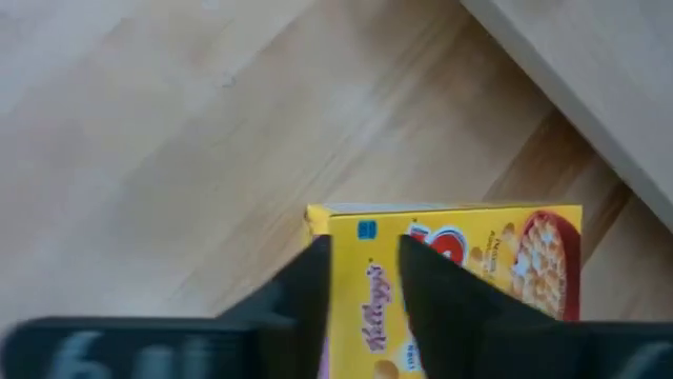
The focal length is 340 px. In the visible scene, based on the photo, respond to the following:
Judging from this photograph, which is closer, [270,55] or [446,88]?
[270,55]

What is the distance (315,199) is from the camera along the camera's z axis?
166 millimetres

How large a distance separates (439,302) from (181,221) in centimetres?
11.7

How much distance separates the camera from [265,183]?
0.16m

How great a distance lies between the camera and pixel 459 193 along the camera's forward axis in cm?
18.9

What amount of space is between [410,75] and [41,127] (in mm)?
165

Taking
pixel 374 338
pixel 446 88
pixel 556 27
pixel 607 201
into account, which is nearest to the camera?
pixel 374 338

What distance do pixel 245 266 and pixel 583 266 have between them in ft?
0.69

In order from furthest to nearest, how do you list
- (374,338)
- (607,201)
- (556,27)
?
1. (607,201)
2. (556,27)
3. (374,338)

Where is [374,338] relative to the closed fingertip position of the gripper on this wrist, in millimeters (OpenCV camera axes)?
(4, 37, 22)

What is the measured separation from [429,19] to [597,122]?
0.10 m

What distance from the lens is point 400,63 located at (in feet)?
0.58

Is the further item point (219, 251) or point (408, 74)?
point (408, 74)

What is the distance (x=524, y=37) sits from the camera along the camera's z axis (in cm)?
14.6

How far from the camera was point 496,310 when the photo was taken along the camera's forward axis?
2.42 inches

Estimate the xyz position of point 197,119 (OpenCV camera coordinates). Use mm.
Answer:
(-62, -32, 149)

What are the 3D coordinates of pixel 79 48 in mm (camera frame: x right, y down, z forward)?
(-104, -58, 135)

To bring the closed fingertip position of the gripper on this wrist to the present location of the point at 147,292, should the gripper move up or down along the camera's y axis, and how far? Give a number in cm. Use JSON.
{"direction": "down", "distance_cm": 2.4}

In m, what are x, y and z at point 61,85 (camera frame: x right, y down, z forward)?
(-0.110, -0.042, 0.134)

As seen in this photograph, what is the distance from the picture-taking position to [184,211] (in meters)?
0.15

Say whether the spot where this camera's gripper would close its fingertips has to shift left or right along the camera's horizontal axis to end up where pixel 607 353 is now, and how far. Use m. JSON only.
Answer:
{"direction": "right", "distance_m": 0.019}

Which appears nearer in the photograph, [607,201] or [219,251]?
[219,251]

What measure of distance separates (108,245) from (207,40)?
9.7 centimetres

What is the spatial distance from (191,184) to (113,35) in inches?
2.69

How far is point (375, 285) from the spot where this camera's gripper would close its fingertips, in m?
0.03

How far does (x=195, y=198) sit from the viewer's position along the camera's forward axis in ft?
0.49

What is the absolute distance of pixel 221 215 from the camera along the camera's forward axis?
15.3 cm
